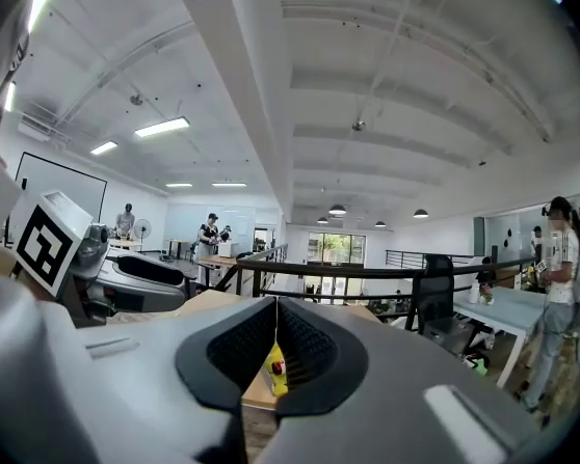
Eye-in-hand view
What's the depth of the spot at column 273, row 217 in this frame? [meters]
Somewhere near 6.111 m.
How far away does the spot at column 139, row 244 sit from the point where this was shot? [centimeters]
The camera is 466.3 cm from the spot at column 139, row 244.
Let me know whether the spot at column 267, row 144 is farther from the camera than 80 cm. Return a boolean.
True
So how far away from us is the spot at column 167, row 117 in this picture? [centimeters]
Somewhere near 251.4 cm.
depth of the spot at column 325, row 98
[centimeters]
It's about 232.5 cm away.
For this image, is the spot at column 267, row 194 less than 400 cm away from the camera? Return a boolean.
False
